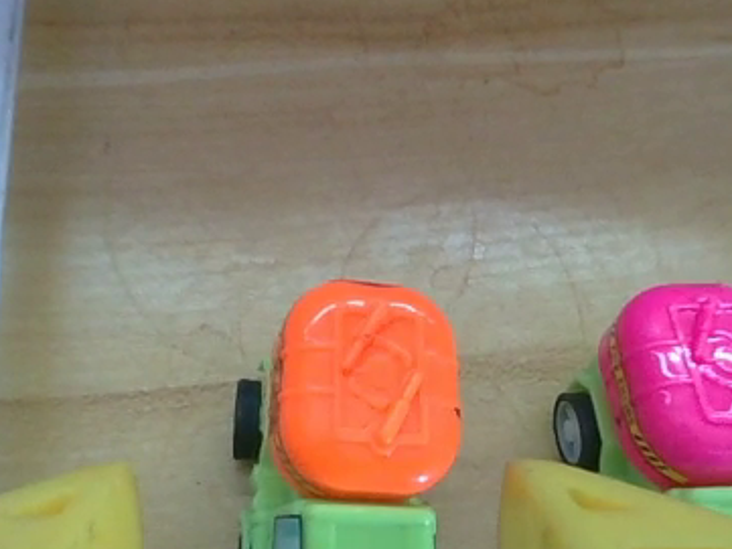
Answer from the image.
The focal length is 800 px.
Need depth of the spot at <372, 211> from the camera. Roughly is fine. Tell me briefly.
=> It's roughly 6 in from the lens.
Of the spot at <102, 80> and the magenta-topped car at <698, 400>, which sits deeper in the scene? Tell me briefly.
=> I'd go with the spot at <102, 80>.
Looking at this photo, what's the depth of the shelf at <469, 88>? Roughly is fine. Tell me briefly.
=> Maybe 7 in.
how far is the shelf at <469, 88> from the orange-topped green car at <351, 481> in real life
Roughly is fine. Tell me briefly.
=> ~4 in
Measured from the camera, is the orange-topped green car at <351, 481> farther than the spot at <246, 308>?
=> no
